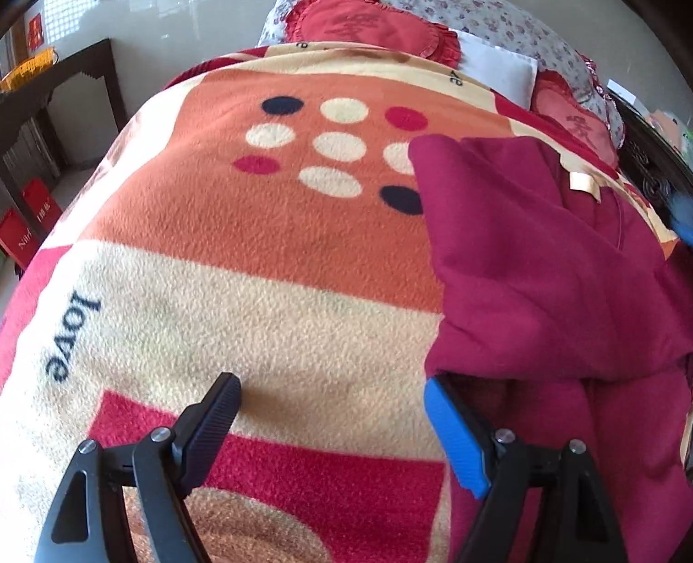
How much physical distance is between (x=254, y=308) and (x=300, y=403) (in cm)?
4.9

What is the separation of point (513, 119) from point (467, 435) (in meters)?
0.328

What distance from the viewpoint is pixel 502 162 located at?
17.3 centimetres

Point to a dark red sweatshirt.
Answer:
(548, 273)

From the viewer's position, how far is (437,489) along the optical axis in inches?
3.81

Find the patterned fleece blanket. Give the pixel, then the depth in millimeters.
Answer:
(250, 263), 139 millimeters

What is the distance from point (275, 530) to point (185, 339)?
0.094 m

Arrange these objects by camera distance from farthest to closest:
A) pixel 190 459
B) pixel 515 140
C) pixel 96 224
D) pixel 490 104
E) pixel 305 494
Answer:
pixel 490 104 → pixel 515 140 → pixel 96 224 → pixel 305 494 → pixel 190 459

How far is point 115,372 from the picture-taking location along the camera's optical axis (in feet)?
0.311

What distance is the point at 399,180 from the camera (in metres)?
0.191

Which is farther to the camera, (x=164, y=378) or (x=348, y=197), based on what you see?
(x=348, y=197)

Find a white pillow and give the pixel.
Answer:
(499, 64)

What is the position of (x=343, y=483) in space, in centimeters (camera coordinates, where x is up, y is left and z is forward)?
(-8.4, 0.0, 9.5)

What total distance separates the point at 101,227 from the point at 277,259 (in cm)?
12.7

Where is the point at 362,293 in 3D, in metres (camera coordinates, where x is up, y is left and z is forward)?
(-0.006, -0.008, 0.144)

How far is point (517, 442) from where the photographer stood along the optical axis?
0.207 feet

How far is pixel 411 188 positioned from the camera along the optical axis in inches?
7.51

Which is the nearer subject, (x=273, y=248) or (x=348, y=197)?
(x=273, y=248)

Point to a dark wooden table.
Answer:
(45, 94)

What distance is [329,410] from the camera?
4.44 inches

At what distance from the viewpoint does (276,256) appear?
0.144 meters

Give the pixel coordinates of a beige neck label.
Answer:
[583, 183]
